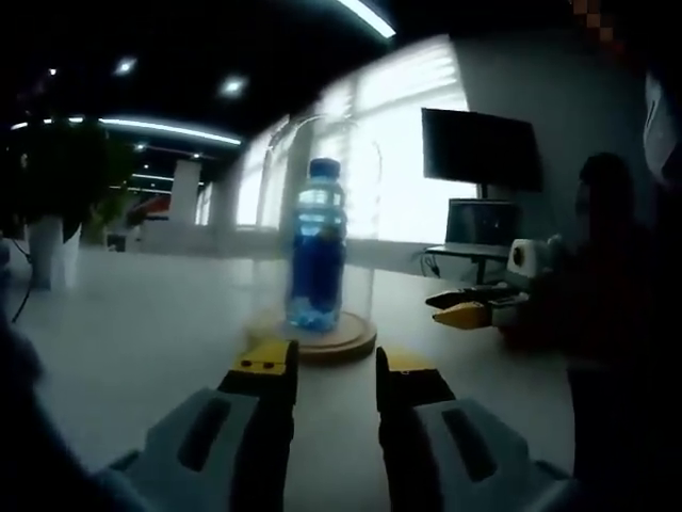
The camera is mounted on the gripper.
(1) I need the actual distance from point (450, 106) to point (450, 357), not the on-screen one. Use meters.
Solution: The distance of point (450, 106) from point (450, 357) is about 1.663 m.
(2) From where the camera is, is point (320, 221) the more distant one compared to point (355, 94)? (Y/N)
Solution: N
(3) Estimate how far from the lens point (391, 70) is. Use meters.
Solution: The scene depth at point (391, 70) is 1.668 m.
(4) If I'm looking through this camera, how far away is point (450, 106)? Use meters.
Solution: Along the camera's viewing axis, point (450, 106) is 1.266 m out.
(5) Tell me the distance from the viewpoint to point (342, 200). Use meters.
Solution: Measured from the camera, point (342, 200) is 0.265 m away.
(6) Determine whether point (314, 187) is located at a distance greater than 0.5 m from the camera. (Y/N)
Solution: N
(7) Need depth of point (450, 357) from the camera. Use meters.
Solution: The camera sees point (450, 357) at a depth of 0.228 m.
